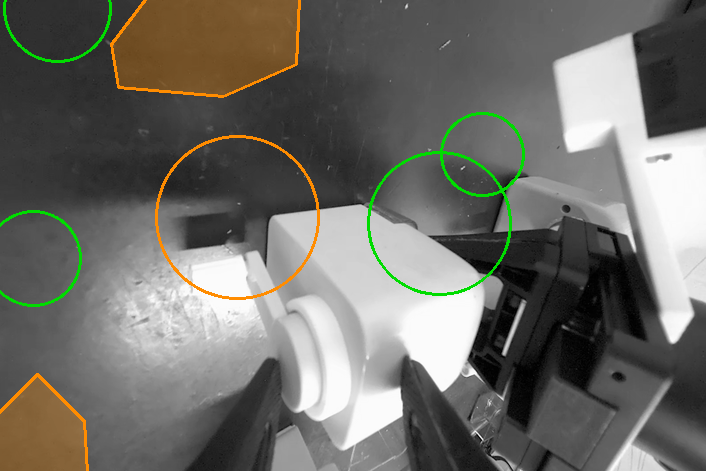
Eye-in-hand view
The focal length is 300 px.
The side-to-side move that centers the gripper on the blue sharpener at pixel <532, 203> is 14.3 centimeters right.
